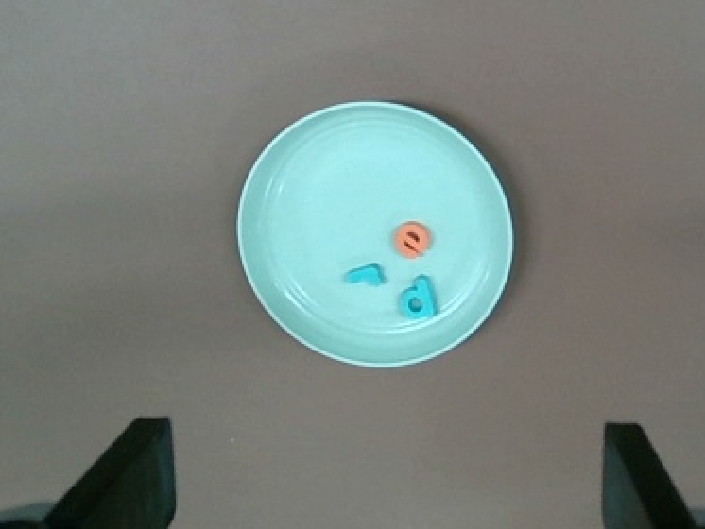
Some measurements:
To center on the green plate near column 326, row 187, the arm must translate left.
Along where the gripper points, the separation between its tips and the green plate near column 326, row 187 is thirty-eight centimetres.
